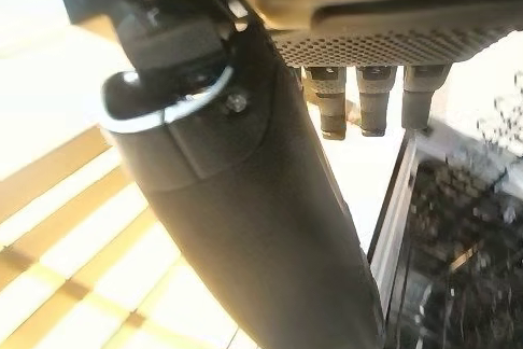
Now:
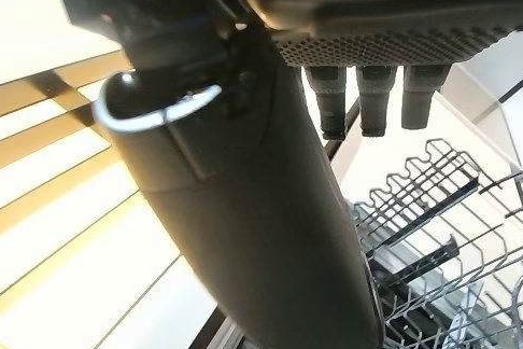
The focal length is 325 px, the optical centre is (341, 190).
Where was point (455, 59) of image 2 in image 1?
on the gripper
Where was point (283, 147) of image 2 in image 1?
on the gripper
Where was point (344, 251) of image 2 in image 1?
on the gripper
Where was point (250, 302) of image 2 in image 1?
on the gripper
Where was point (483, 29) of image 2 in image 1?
on the gripper
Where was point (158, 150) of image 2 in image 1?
on the gripper
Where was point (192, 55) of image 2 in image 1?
on the gripper
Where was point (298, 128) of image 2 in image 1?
on the gripper
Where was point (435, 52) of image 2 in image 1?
on the gripper
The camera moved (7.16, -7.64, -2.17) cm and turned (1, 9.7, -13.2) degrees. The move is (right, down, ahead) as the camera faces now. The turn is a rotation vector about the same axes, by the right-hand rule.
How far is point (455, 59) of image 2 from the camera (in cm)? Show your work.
In image 1: it moves with the camera, so can't triangulate
Depth ≈ 8.0 cm
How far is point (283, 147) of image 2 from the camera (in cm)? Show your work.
In image 1: it moves with the camera, so can't triangulate
Depth ≈ 5.7 cm
